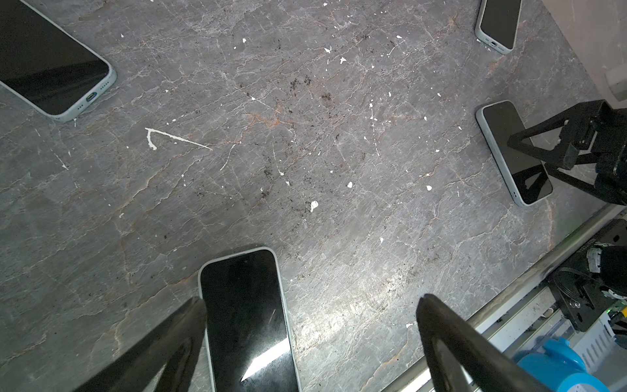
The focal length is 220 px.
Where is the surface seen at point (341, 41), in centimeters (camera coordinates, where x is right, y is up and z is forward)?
(4.0, 19.3, 31.5)

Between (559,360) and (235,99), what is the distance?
1.571ft

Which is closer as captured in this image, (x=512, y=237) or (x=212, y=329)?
(x=212, y=329)

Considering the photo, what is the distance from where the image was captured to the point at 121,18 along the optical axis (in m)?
0.253

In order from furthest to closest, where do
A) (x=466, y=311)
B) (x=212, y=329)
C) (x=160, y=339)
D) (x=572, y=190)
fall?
(x=572, y=190) > (x=466, y=311) > (x=212, y=329) > (x=160, y=339)

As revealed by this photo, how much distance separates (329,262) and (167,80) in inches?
10.45

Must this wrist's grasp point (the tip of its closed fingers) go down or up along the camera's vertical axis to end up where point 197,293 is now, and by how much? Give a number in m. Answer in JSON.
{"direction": "down", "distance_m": 0.045}

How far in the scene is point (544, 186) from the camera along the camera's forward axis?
327mm

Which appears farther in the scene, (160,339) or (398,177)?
(398,177)

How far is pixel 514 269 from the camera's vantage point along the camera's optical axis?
29.4 cm

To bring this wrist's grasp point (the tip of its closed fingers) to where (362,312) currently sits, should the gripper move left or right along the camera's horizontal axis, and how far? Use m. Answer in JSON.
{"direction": "right", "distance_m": 0.054}

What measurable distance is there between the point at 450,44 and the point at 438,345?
1.421 feet

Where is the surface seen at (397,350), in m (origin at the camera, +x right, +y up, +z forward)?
(0.092, -0.167, 0.238)

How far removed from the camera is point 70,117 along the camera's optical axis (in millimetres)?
215

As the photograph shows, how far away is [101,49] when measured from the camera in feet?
0.787

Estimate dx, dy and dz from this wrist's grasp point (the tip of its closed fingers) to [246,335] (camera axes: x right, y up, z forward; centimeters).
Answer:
(-6.1, -7.8, 10.8)

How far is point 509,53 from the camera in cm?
39.4

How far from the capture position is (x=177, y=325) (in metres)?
0.076

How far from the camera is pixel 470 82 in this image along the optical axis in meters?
0.355

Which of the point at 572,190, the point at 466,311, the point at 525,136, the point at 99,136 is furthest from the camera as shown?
the point at 572,190

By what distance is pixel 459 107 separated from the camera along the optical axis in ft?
1.105

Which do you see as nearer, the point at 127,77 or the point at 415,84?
the point at 127,77

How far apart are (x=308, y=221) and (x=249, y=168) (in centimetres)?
8.6

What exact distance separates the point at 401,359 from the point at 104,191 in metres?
0.343

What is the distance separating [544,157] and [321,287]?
11.65 inches

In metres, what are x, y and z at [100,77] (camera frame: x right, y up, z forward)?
(-0.217, 0.103, 0.223)

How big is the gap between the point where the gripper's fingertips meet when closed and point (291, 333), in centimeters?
15.5
